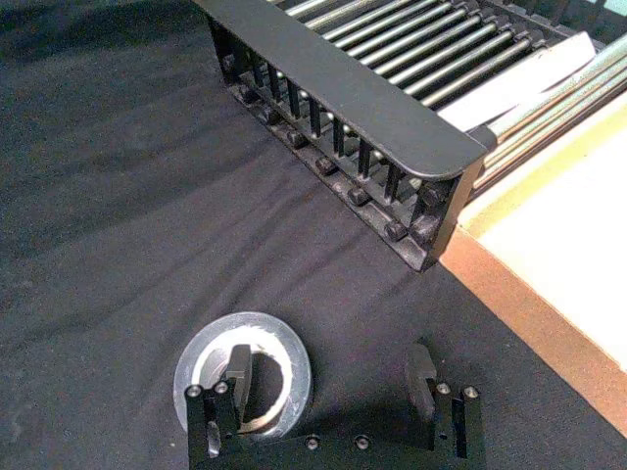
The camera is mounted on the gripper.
Judge whether point x=540, y=254 lies more than 10 centimetres away from the camera. (Y/N) Answer: Y
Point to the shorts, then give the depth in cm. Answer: I don't see any shorts in this image.
Any silver tape in view? (Y/N) Answer: Y
